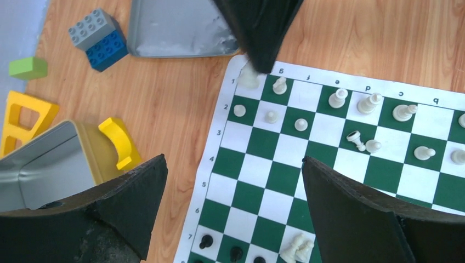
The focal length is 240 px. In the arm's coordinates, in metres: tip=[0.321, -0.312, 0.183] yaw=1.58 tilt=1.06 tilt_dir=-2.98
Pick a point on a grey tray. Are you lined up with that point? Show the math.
Grey tray: at (178, 27)
Going straight down, the gripper lands at: (268, 165)
Error right in the picture ≈ -0.133 m
Error up in the picture ≈ 0.206 m
Picture right, in the arm's axes = (cos(yaw), sin(yaw)) = (cos(1.58), sin(1.58)) = (-0.009, 1.000)
Picture up, in the arm's axes = (-sin(yaw), cos(yaw)) = (-1.000, -0.009)
Move = error right × picture right + error up × picture up = -0.133 × (-0.009, 1.000) + 0.206 × (-1.000, -0.009) = (-0.205, -0.135) m
Target = tip + move = (0.321, -0.312) + (-0.205, -0.135) = (0.116, -0.447) m
Distance to move = √((-0.205)² + (-0.135)²) = 0.245 m
Lined up (within 0.02 m)? 0.245 ≥ 0.02, so no
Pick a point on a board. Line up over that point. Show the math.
Board: at (247, 210)
Going straight down, the gripper lands at: (268, 165)
Error right in the picture ≈ -0.028 m
Error up in the picture ≈ -0.059 m
Picture right, in the arm's axes = (cos(yaw), sin(yaw)) = (cos(1.58), sin(1.58)) = (-0.009, 1.000)
Picture up, in the arm's axes = (-sin(yaw), cos(yaw)) = (-1.000, -0.009)
Move = error right × picture right + error up × picture up = -0.028 × (-0.009, 1.000) + (-0.059) × (-1.000, -0.009) = (0.059, -0.027) m
Target = tip + move = (0.321, -0.312) + (0.059, -0.027) = (0.380, -0.339) m
Distance to move = √(0.059² + (-0.027)²) = 0.065 m
Lined up to begin with (within 0.02 m)? 0.065 ≥ 0.02, so no
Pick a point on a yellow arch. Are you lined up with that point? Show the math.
Yellow arch: at (112, 127)
Going straight down, the gripper lands at: (268, 165)
Error right in the picture ≈ -0.223 m
Error up in the picture ≈ 0.052 m
Picture right, in the arm's axes = (cos(yaw), sin(yaw)) = (cos(1.58), sin(1.58)) = (-0.009, 1.000)
Picture up, in the arm's axes = (-sin(yaw), cos(yaw)) = (-1.000, -0.009)
Move = error right × picture right + error up × picture up = -0.223 × (-0.009, 1.000) + 0.052 × (-1.000, -0.009) = (-0.050, -0.223) m
Target = tip + move = (0.321, -0.312) + (-0.050, -0.223) = (0.271, -0.535) m
Distance to move = √((-0.050)² + (-0.223)²) = 0.229 m
Lined up (within 0.02 m)? 0.229 ≥ 0.02, so no
